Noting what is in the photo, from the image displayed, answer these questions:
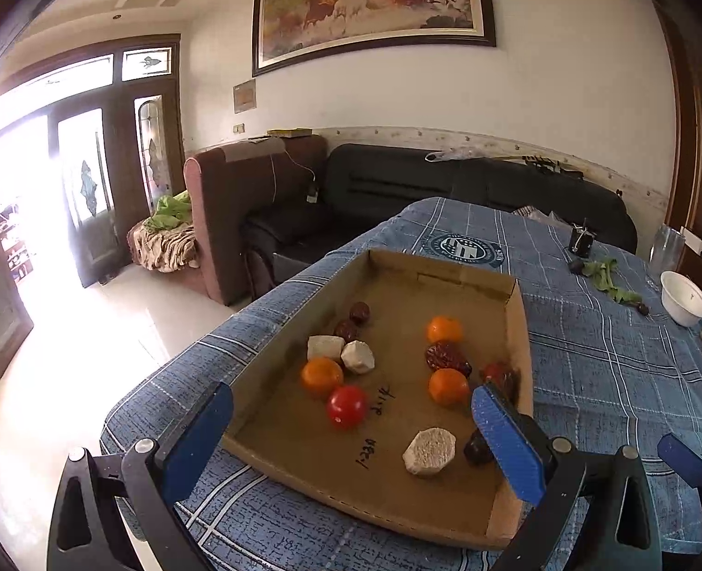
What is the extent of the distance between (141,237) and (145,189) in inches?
37.74

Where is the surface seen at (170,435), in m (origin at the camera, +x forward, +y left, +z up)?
(0.062, 0.053, -0.043)

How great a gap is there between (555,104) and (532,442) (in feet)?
5.799

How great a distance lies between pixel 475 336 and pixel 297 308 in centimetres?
19.9

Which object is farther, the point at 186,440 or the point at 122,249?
the point at 122,249

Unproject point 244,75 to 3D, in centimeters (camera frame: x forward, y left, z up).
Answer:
(189.9, 94.6, 190.3)

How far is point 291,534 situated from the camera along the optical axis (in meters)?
0.109

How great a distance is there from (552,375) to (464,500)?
165mm

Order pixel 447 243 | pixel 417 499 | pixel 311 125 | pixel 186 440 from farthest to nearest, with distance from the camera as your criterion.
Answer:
1. pixel 311 125
2. pixel 447 243
3. pixel 417 499
4. pixel 186 440

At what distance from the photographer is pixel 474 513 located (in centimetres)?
12.5

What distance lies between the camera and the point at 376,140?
1686 millimetres

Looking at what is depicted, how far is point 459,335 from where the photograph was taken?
0.823 ft

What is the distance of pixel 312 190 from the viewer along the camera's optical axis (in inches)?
66.20

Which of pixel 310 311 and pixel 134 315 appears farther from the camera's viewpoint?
pixel 134 315

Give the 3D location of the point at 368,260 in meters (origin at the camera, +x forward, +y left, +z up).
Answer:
(0.381, -0.023, 0.034)

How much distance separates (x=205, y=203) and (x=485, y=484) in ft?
4.880

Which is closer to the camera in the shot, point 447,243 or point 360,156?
point 447,243

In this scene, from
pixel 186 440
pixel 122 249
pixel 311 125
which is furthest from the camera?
pixel 122 249

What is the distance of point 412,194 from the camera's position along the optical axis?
4.753 feet

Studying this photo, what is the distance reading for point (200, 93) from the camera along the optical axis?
7.273ft

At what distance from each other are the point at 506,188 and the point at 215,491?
1499 millimetres

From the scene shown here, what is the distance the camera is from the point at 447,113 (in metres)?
1.381

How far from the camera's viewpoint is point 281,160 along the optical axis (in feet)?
4.994
